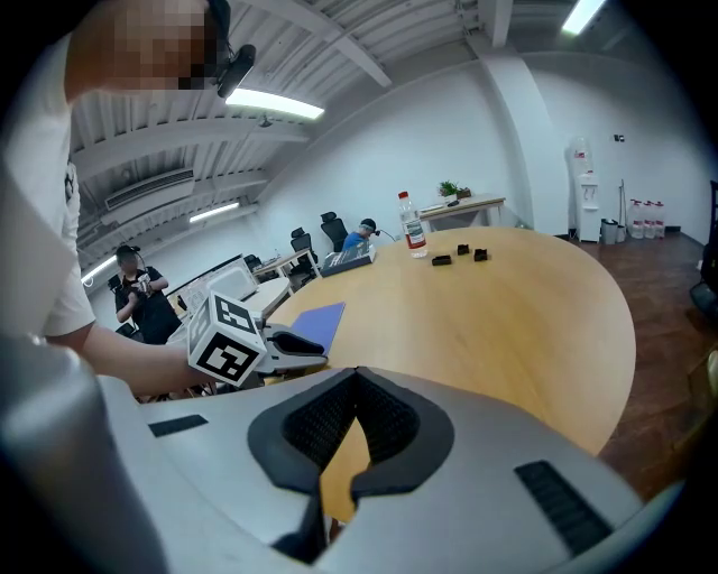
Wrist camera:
Operator: What is the depth value of the spot at pixel (x=498, y=332) in m? Roughly is fine. Leave out the unit.
Robot: 0.2
Operator: I'd like to know which is nearer the camera: the spot at pixel (x=465, y=203) or the spot at pixel (x=355, y=146).
Robot: spot at pixel (x=465, y=203)
Operator: Next: the spot at pixel (x=471, y=204) or the spot at pixel (x=366, y=149), which is closer to the camera?
Robot: spot at pixel (x=471, y=204)
Operator: Looking at this photo, what's the depth of the spot at pixel (x=385, y=336) in m? Roughly is fine. Leave out the unit.
Robot: 0.3
Operator: Please tell me the depth of the spot at pixel (x=402, y=156) as seen from the camera. In m, please. Roughly is fine. Leave out the unit.
Robot: 2.1
Operator: Between the spot at pixel (x=355, y=146) and the spot at pixel (x=402, y=156), how far is it in m? Roughly is fine. Leave out the unit.
Robot: 0.8
